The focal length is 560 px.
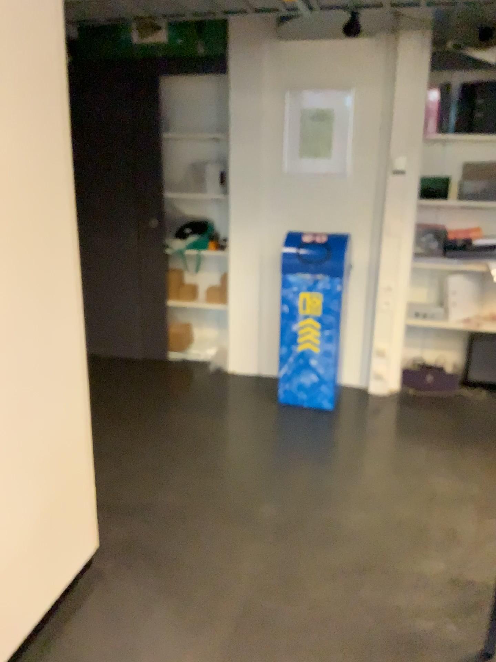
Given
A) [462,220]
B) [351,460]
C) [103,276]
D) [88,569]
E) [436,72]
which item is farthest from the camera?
[103,276]

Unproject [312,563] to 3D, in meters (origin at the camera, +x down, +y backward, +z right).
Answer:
(0.89, -2.13, 0.24)

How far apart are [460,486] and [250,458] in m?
1.03

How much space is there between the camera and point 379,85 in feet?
11.0

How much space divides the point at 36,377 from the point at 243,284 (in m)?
2.38

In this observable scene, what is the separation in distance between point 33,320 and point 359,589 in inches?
56.8

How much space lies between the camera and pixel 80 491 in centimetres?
195

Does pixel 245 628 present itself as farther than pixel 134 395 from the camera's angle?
No

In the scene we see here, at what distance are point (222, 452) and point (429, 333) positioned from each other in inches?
75.3

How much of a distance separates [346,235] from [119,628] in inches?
97.6

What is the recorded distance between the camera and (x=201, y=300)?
4.31 meters

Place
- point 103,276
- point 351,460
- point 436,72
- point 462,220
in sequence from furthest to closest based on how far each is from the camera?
1. point 103,276
2. point 462,220
3. point 436,72
4. point 351,460

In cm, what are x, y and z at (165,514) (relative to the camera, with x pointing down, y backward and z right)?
(80, -242, -36)

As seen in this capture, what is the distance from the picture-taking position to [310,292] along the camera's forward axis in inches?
130

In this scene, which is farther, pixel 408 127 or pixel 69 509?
pixel 408 127

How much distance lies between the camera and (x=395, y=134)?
11.2ft

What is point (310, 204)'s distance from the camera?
12.0 ft

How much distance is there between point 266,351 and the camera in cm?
401

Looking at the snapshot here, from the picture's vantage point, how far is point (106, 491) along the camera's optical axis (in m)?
2.56

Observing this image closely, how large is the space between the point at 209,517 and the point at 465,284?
2.39 metres

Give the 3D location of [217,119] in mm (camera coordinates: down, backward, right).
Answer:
(-1487, -3982, -227)

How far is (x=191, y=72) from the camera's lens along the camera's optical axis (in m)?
3.78

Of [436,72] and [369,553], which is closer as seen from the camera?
[369,553]
